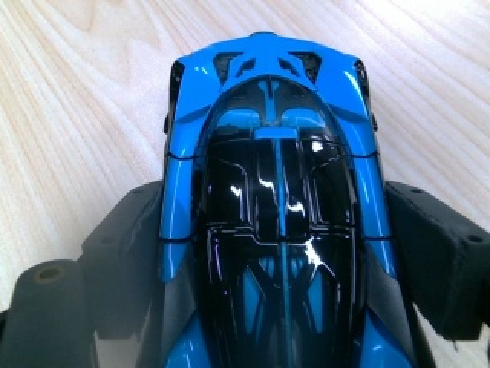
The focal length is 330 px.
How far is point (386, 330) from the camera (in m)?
0.064
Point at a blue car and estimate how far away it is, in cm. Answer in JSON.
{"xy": [276, 224], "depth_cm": 6.8}
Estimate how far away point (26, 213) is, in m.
0.117
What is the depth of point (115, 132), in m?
0.132
